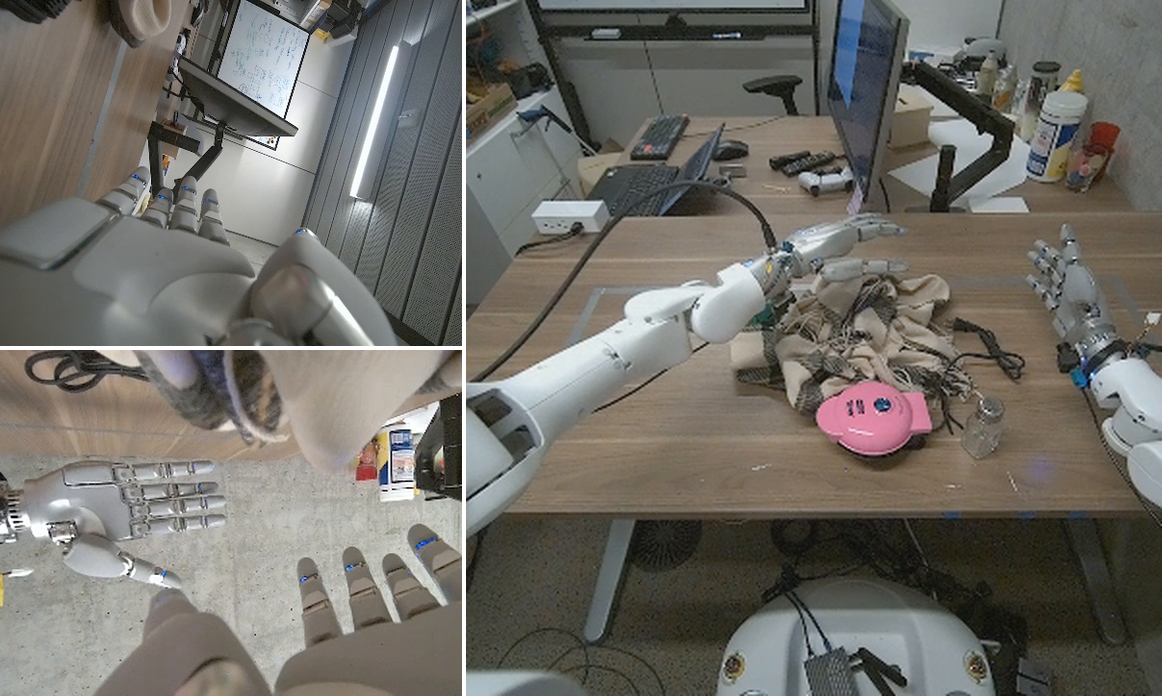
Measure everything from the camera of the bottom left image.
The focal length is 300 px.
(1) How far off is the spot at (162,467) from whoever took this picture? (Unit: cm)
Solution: 39.9 cm
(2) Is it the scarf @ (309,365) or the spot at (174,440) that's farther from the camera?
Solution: the spot at (174,440)
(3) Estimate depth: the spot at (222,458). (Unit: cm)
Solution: 86.4 cm
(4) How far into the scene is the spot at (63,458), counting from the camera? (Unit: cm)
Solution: 78.8 cm
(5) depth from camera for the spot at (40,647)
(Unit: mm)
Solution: 754 mm
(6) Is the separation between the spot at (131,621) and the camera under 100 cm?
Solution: yes
